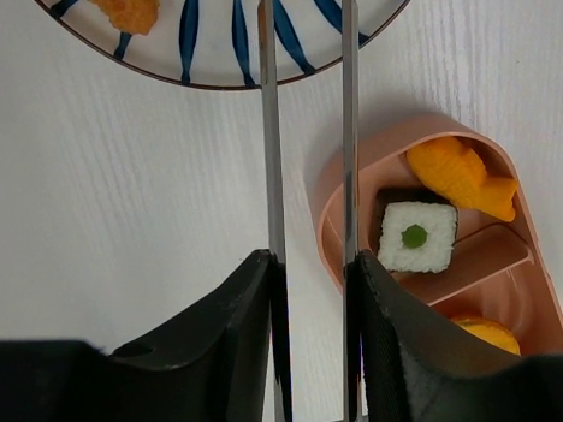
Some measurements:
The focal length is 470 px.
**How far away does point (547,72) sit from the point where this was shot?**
Estimated at 0.238 meters.

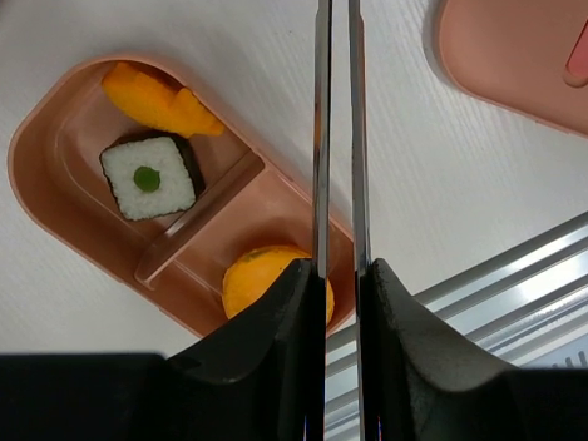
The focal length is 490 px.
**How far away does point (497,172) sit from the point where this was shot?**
Estimated at 0.297 meters.

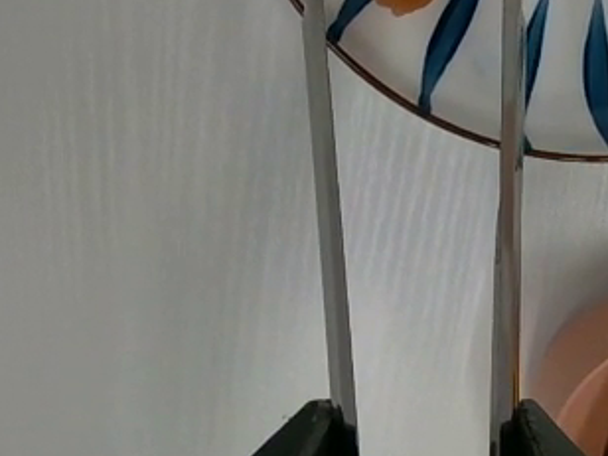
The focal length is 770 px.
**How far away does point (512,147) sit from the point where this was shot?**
Estimated at 0.215 meters.

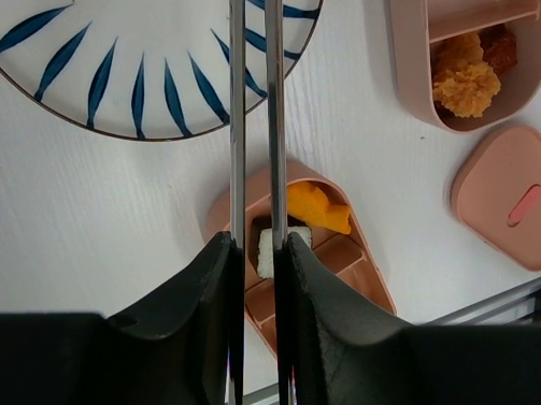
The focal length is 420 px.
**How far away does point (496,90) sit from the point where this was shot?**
Estimated at 0.272 meters.

